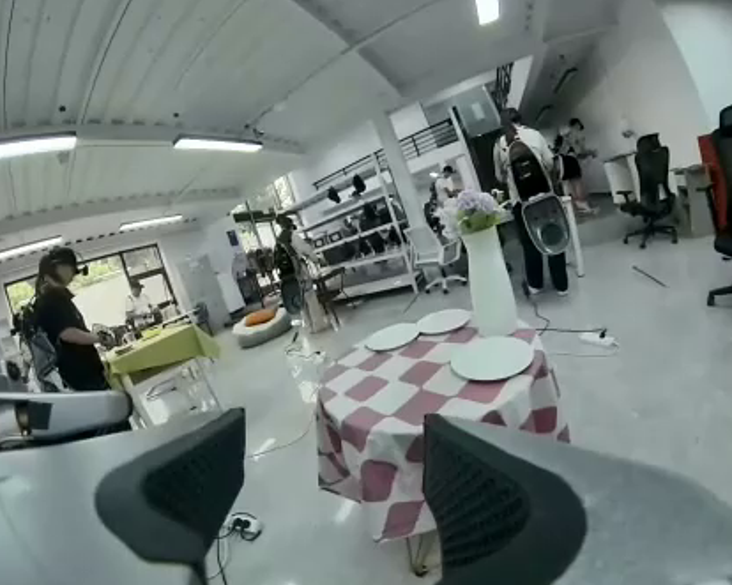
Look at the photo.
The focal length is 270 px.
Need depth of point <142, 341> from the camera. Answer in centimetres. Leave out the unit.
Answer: 149.5
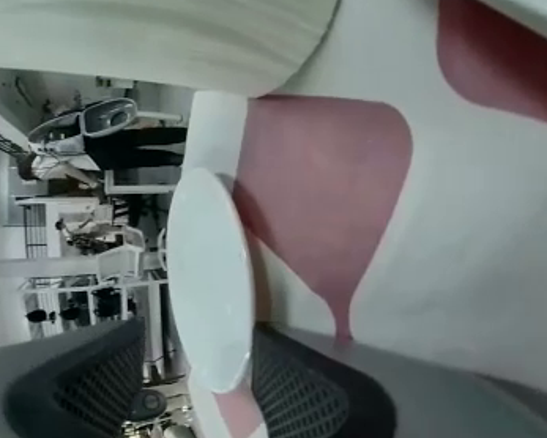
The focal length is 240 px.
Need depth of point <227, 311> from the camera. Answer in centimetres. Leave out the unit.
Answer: 13.6
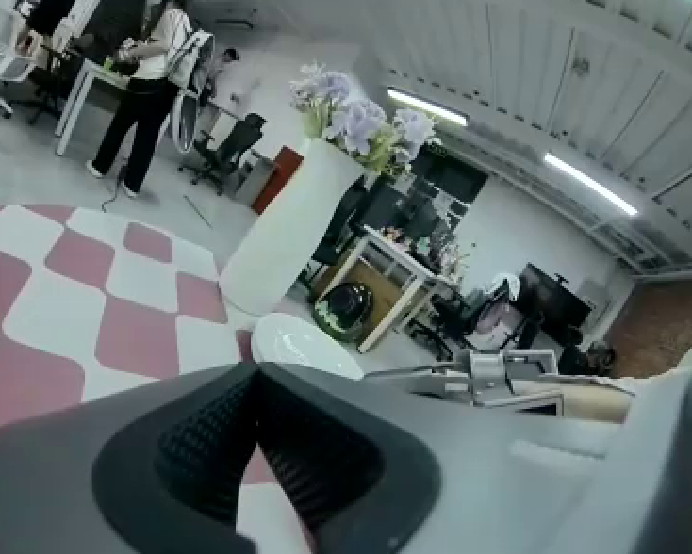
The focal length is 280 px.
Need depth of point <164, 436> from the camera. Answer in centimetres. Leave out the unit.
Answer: 6.7
